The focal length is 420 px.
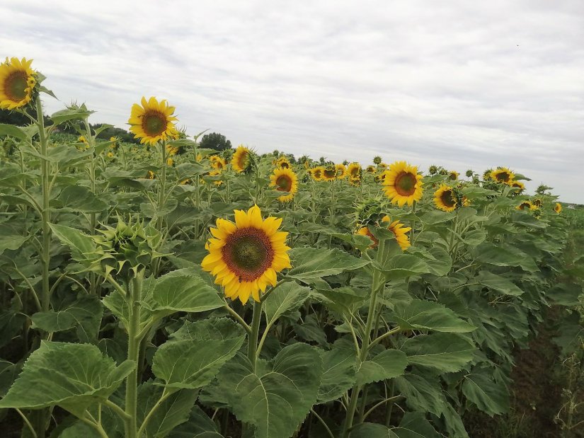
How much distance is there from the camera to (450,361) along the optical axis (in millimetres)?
1979

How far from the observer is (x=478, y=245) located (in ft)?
11.6

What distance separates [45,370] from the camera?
1.05 m

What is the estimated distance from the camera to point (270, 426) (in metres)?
1.35

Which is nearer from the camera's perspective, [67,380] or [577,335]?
[67,380]

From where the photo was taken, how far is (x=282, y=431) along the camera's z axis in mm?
1333

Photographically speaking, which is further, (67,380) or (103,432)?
(103,432)

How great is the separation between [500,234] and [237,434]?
13.9ft

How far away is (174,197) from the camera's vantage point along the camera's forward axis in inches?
161

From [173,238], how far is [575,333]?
3.93 meters

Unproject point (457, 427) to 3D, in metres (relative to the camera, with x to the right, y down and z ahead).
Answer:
(0.96, 1.21, 2.46)

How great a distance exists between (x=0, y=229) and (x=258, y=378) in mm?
1931

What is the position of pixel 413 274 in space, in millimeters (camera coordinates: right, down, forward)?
(546, 248, 1900)

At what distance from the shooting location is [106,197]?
3.09m

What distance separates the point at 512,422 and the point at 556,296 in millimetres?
1370

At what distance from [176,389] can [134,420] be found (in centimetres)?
20

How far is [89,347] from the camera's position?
119cm

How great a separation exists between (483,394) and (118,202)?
3058 millimetres

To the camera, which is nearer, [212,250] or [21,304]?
[212,250]

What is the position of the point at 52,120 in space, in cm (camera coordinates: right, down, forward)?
(-152, -62, 268)

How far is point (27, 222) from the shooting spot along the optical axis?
9.25 ft

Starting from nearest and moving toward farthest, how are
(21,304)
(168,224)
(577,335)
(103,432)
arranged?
(103,432), (21,304), (168,224), (577,335)

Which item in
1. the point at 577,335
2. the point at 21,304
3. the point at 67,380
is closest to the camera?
the point at 67,380
